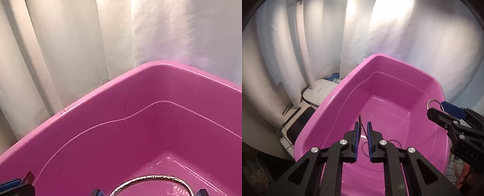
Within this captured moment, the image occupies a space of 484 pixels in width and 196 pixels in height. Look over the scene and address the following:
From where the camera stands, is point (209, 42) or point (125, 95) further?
point (125, 95)

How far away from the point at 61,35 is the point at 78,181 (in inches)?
11.58

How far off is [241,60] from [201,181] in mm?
215

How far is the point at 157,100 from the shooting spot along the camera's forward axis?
1.106 ft

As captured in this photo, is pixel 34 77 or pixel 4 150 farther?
pixel 4 150

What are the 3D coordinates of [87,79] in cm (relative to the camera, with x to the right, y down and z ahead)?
(-8.1, -4.6, 51.5)

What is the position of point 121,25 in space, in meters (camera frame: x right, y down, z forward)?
(-0.002, -0.139, 0.387)

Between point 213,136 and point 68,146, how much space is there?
208mm

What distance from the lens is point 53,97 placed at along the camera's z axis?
1.563ft

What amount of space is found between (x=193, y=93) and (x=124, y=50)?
7.07 inches

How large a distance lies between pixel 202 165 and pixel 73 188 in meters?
0.218

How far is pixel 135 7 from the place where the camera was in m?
0.283

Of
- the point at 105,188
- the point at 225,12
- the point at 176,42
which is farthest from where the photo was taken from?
the point at 105,188

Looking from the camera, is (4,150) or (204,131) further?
(4,150)

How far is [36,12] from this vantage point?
14.74 inches

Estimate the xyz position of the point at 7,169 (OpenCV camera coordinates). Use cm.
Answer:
(-13.9, 7.7, 21.7)

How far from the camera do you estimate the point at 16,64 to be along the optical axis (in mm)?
409

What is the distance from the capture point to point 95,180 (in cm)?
31.5

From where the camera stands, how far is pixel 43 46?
1.374 feet

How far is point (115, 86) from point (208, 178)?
221 mm

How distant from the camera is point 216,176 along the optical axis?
30.9 cm

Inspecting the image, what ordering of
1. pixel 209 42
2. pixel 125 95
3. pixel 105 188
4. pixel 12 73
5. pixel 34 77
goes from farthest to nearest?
pixel 34 77 → pixel 12 73 → pixel 105 188 → pixel 125 95 → pixel 209 42

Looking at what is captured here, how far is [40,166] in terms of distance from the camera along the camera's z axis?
0.813 ft
